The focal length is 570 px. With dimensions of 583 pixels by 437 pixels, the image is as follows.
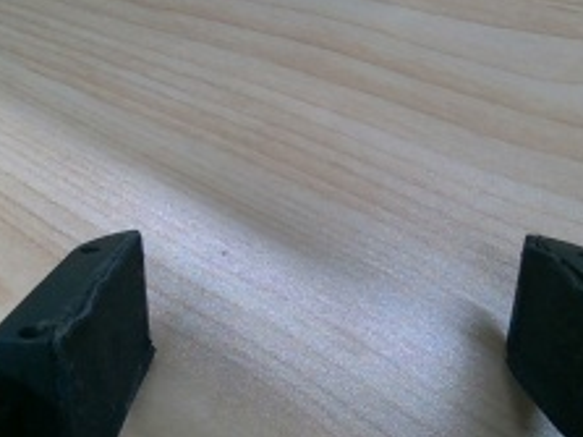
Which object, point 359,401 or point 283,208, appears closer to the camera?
point 359,401

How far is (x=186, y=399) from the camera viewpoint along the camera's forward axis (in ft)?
0.323

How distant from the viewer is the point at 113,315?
7.6 centimetres

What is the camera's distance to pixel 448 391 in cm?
10.0

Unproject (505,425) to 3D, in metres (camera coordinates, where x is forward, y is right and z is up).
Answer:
(0.097, 0.037, -0.036)

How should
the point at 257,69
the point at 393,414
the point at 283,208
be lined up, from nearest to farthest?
the point at 393,414 < the point at 283,208 < the point at 257,69

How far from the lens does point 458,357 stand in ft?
0.340

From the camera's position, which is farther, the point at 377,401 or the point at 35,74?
the point at 35,74

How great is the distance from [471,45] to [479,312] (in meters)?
0.073

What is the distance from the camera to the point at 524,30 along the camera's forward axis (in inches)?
5.90

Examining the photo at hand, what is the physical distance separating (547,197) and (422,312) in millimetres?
40

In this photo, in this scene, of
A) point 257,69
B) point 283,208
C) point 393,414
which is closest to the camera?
point 393,414

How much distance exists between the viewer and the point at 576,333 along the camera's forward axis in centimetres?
7.5

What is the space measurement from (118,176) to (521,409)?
9.2 cm

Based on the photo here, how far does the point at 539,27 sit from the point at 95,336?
13.6 cm

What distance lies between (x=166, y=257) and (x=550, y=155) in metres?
0.087

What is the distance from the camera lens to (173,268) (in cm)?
11.2

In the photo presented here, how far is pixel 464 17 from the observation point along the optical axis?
0.152 meters

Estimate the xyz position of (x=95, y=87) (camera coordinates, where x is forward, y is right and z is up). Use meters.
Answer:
(0.137, -0.047, 0.031)

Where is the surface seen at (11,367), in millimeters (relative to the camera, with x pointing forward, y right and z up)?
(60, -30, -16)

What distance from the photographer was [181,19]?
150mm

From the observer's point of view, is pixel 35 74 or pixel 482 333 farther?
pixel 35 74

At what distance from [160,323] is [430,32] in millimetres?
100
